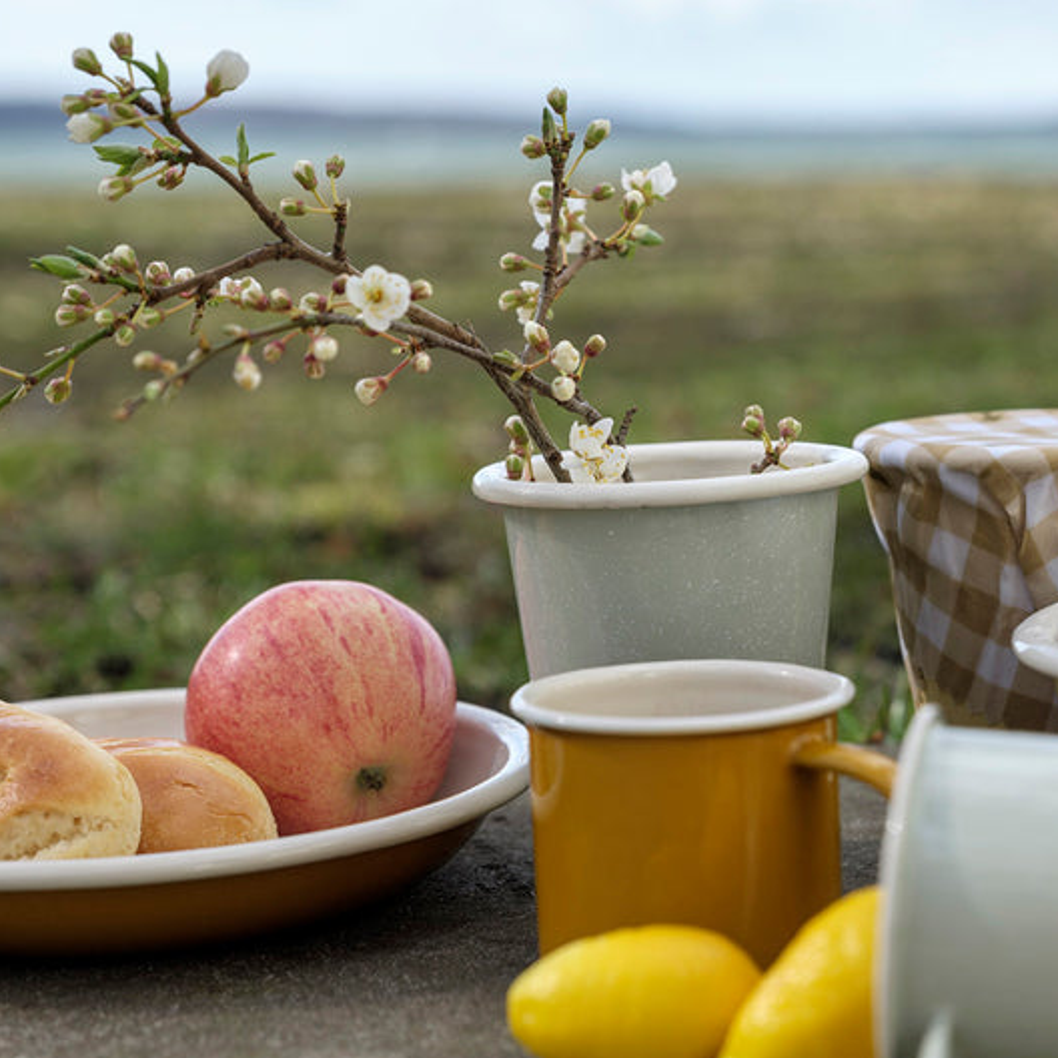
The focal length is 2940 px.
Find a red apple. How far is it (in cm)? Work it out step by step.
Pixel: (327, 702)
Edge pixels: (201, 654), (449, 748)
Size in the image = sqrt((449 - 201)^2 + (748 - 654)^2) = 265 px
Actual size: about 7.9 cm
Depth = focal length * actual size / size in the image = 2940 * 7.9 / 265 = 87.6 cm
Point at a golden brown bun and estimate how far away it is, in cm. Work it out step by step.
Pixel: (191, 796)
Edge pixels: (101, 746), (277, 836)
Size in the image = sqrt((277 - 101)^2 + (836 - 746)^2) = 198 px
Actual size: about 5.7 cm
Depth = focal length * actual size / size in the image = 2940 * 5.7 / 198 = 84.6 cm
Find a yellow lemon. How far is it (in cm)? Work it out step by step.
Pixel: (634, 1006)
Edge pixels: (507, 1022), (752, 986)
Size in the image = sqrt((752 - 507)^2 + (1022 - 986)^2) = 248 px
Actual size: about 6.1 cm
Depth = focal length * actual size / size in the image = 2940 * 6.1 / 248 = 72.3 cm
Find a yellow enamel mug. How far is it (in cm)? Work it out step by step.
Pixel: (686, 796)
Edge pixels: (534, 804), (886, 784)
Size in the image = sqrt((886 - 534)^2 + (804 - 784)^2) = 353 px
Actual size: about 9.3 cm
Depth = focal length * actual size / size in the image = 2940 * 9.3 / 353 = 77.5 cm
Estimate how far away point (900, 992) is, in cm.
69.1
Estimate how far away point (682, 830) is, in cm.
76.4
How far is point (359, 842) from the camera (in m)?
0.826
